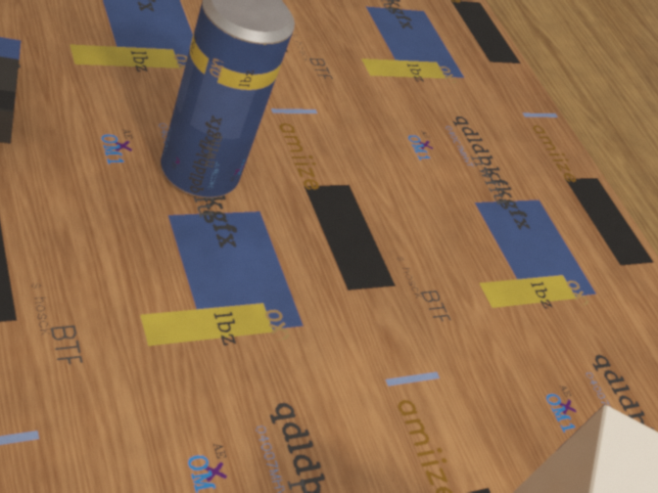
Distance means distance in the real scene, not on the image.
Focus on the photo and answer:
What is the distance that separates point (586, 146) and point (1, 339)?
1.824 meters

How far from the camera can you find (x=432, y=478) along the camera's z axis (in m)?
0.498

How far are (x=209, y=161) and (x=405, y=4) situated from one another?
0.350 m

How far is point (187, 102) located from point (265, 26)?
2.80 inches

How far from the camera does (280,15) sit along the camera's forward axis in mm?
504

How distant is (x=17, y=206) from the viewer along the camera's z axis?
1.734ft

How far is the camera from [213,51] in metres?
0.497

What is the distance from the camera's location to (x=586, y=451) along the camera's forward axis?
0.284 m

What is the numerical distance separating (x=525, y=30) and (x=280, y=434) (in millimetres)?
2065

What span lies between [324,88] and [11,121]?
24.8cm

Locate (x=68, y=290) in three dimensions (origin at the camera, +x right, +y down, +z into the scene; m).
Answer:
(-0.145, 0.024, 0.503)

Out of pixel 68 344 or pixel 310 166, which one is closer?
pixel 68 344

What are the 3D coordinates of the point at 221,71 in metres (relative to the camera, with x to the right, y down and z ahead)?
(-0.060, -0.098, 0.503)

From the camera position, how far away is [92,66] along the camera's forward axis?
62.9 centimetres

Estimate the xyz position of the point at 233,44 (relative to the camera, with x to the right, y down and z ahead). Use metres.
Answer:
(-0.052, -0.110, 0.489)

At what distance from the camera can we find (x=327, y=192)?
2.043 ft

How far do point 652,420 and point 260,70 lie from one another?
0.338m

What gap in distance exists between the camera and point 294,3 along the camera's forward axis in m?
0.762

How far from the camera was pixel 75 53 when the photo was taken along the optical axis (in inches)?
24.88
